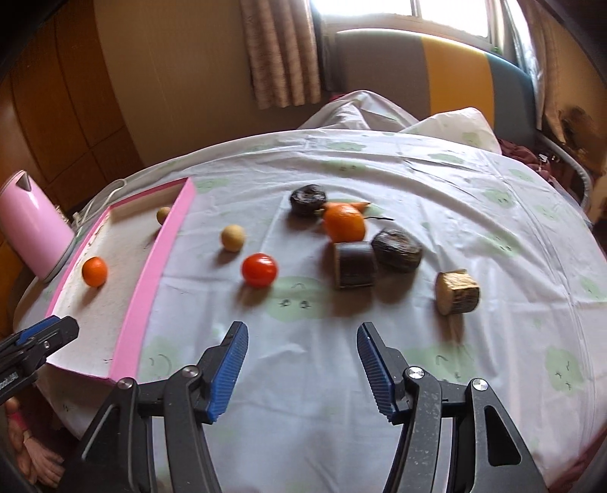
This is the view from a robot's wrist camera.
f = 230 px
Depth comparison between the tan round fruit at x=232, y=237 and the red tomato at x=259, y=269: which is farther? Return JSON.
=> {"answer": "tan round fruit"}
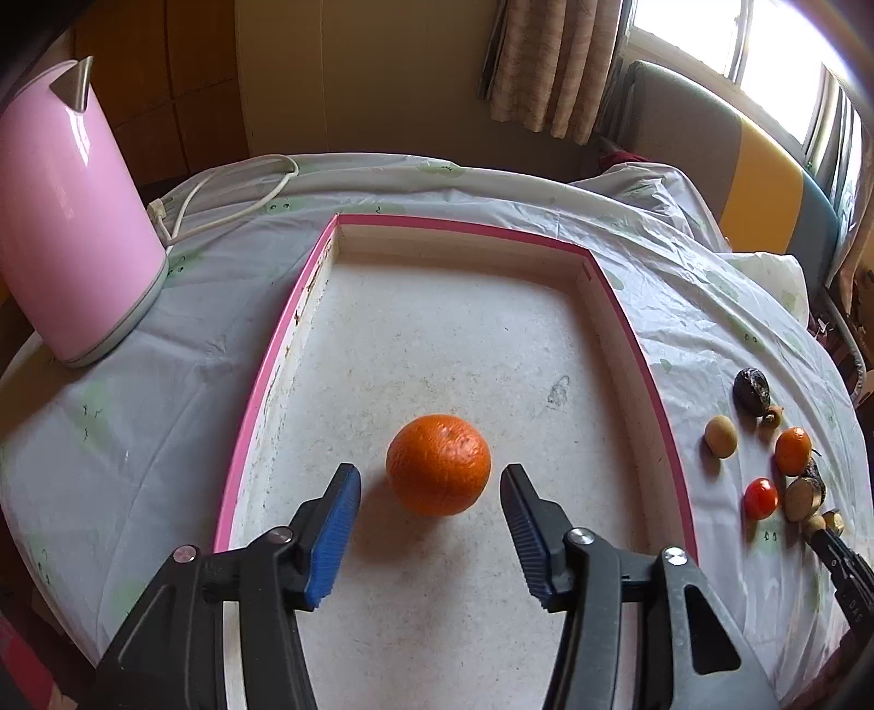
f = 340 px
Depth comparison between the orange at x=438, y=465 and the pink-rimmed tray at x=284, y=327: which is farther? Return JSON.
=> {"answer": "pink-rimmed tray"}
